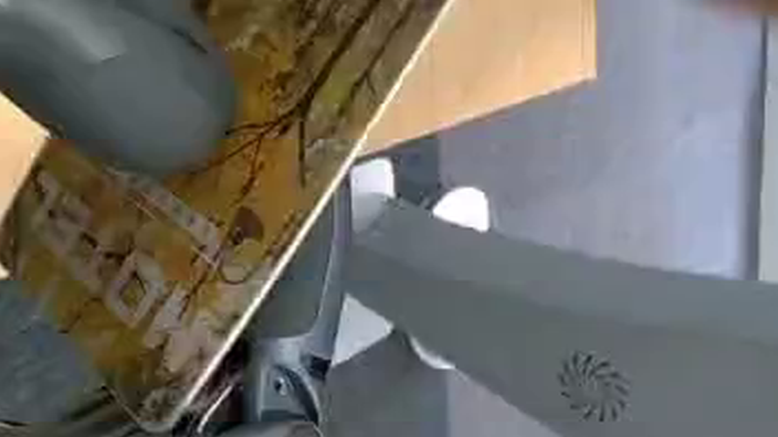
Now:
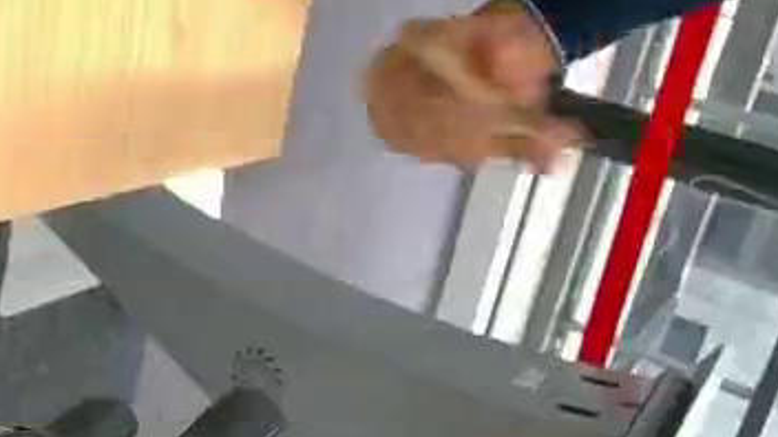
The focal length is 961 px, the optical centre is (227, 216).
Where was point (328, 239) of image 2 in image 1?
[616, 250]
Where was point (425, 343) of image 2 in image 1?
out of view
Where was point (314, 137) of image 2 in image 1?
[576, 142]
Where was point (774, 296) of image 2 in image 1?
out of view
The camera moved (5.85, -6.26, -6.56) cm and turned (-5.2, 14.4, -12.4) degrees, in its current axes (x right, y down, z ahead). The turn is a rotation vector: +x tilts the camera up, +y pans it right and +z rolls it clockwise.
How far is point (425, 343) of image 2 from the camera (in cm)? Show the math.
In image 1: out of view, so can't triangulate
Estimated depth ≈ 128.3 cm
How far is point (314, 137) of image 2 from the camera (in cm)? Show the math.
In image 1: (576, 142)
Lens distortion: small
Without the rotation = (576, 142) rotated by (5.2, -14.4, 12.4) degrees = (340, 108)
Shift in y = 108 - 137 = -29 px
Pixels from centre = 108 - 216 = -108 px
Depth = (focal length * move down - pixels from centre * move ahead) / shift = (961 * (-6.26) - (-108) * (-6.56)) / (-29) = (-6015.86 - 708.48) / (-29) = -6724.34 / (-29) = 231.9 cm
